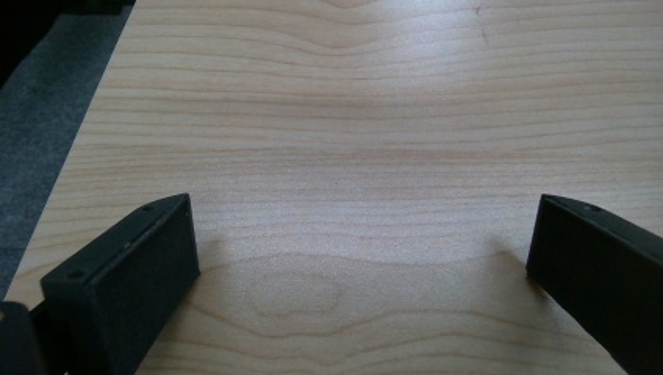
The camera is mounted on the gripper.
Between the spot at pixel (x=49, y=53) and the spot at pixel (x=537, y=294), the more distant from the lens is the spot at pixel (x=49, y=53).
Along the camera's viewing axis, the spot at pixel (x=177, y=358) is 8.5 cm out.
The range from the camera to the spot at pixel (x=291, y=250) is 9.8 cm.
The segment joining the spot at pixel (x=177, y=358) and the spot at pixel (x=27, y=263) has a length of 5.3 cm.
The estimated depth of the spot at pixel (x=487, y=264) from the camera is 9.5 cm.
